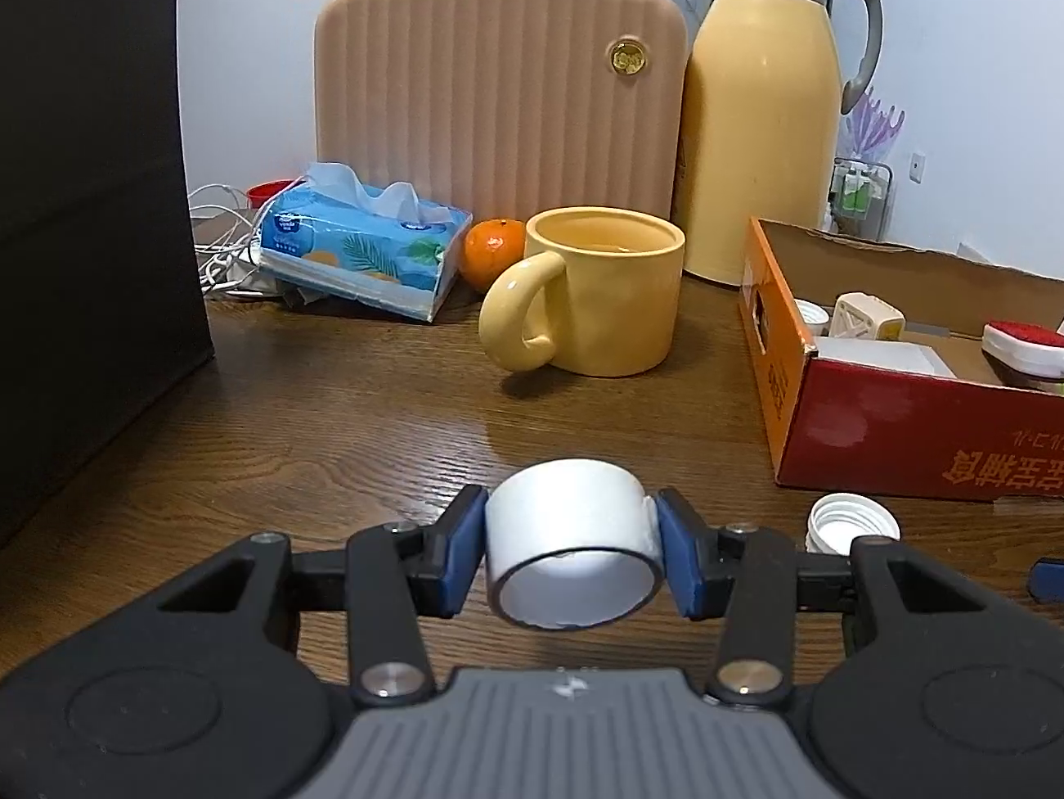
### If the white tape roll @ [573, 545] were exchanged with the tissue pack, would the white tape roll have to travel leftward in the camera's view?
yes

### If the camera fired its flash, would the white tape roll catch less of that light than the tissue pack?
no

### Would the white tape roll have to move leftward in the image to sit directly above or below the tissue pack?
yes

